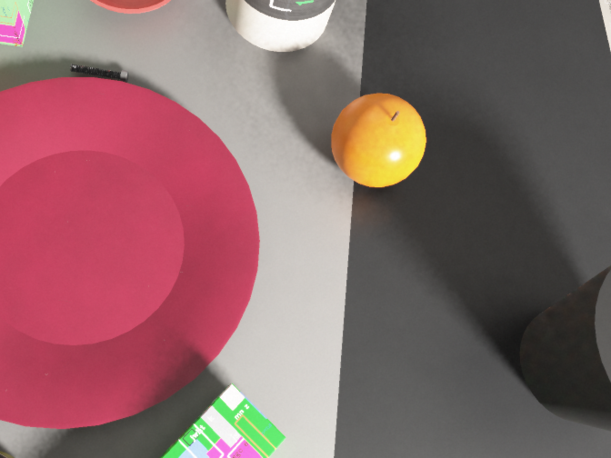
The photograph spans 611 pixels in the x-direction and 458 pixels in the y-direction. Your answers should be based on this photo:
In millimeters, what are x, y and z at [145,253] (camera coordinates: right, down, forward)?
(-112, 17, 410)

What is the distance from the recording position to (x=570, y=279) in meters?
0.48

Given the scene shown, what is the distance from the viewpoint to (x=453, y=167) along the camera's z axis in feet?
1.61

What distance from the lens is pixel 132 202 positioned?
0.42 m

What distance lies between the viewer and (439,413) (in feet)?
1.39

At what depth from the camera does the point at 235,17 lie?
479mm

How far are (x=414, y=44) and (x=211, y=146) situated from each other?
211 mm

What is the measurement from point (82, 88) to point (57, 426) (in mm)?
234

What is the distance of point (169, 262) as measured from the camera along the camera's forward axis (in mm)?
412

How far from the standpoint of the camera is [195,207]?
0.42 metres

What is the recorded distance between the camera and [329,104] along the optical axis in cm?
48.5

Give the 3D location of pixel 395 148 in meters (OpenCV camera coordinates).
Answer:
(0.061, -0.055, 0.416)

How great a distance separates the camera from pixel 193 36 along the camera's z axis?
479 millimetres

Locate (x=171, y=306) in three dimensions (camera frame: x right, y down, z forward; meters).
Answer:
(-0.091, 0.053, 0.400)
